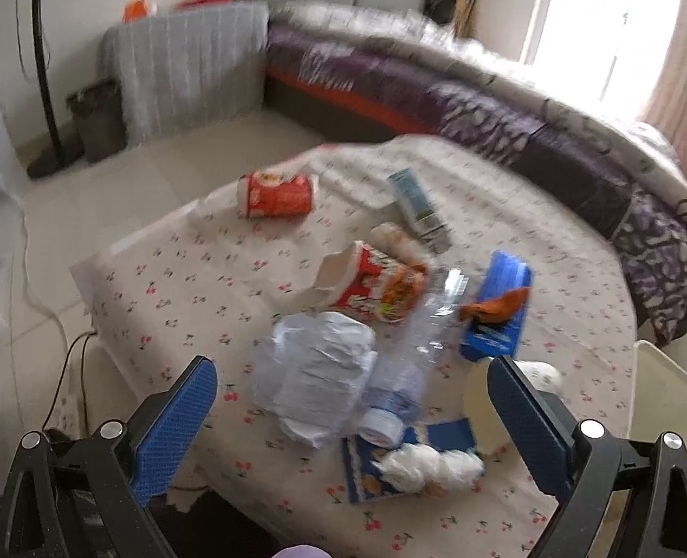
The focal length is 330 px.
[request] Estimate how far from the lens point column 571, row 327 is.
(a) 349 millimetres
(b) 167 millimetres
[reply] (a)
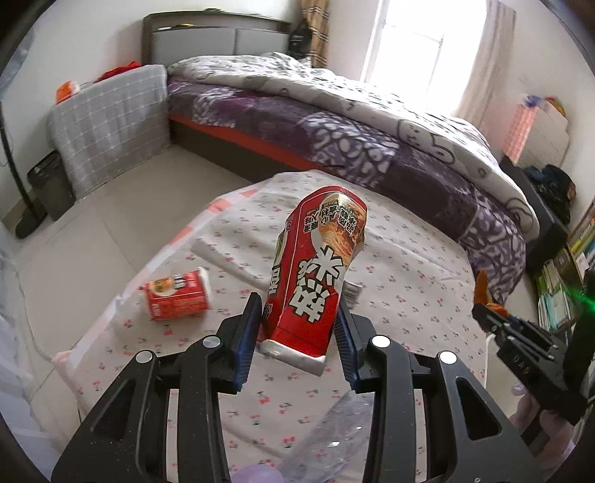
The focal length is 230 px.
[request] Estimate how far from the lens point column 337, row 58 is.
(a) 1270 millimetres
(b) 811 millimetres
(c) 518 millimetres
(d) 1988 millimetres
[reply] (d)
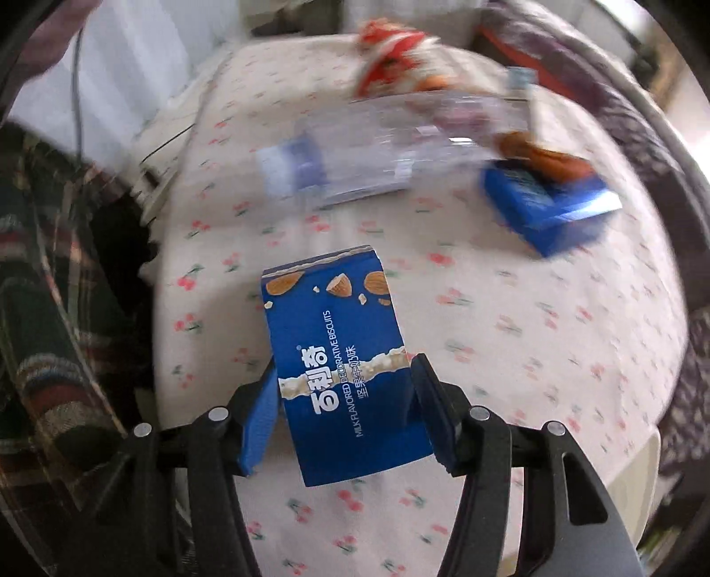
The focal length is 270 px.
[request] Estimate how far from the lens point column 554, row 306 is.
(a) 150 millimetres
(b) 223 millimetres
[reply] (a)
